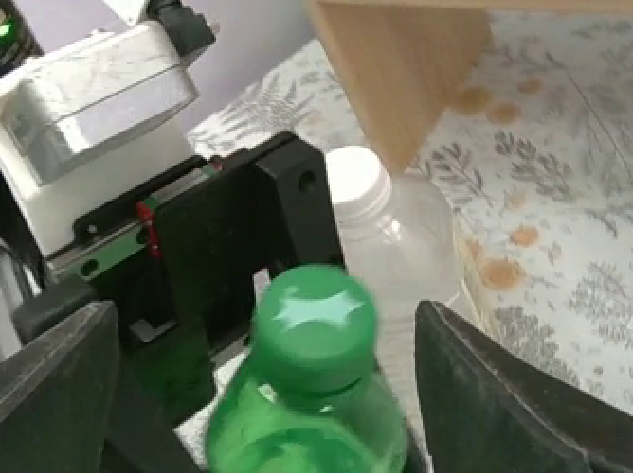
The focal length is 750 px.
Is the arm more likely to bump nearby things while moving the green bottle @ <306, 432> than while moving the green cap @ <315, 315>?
yes

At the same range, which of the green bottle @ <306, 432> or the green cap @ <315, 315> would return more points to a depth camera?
the green bottle

